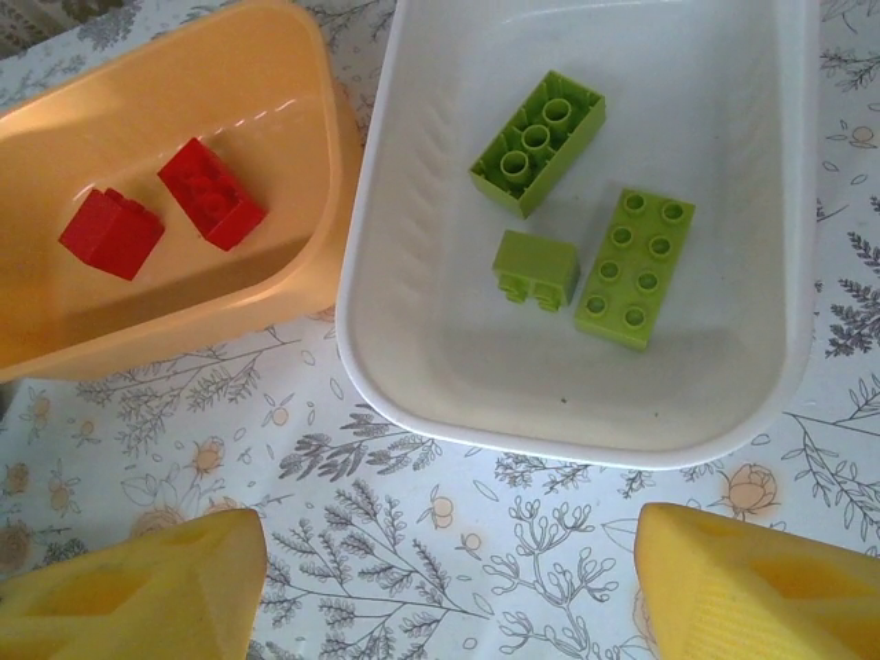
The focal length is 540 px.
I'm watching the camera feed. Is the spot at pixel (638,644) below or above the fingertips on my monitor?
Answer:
below
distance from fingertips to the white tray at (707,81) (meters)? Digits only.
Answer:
0.255
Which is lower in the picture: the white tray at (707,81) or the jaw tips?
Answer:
the jaw tips
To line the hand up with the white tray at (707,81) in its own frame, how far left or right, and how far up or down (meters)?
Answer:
right 0.126 / up 0.072
